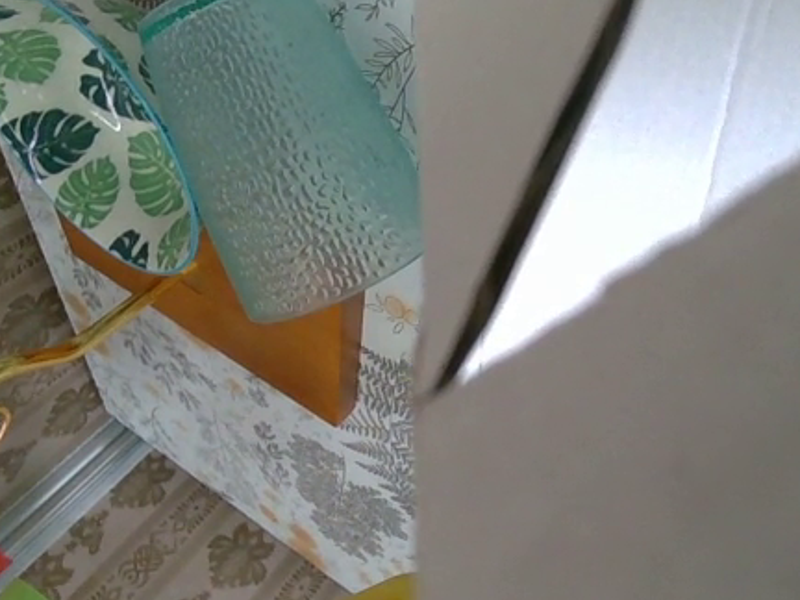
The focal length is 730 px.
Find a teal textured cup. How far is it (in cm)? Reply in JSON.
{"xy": [299, 165], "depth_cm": 21.5}
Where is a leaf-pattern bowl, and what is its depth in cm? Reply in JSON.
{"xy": [54, 60], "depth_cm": 30.3}
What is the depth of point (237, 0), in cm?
20.7
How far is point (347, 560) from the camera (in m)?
0.60
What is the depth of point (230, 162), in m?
0.22
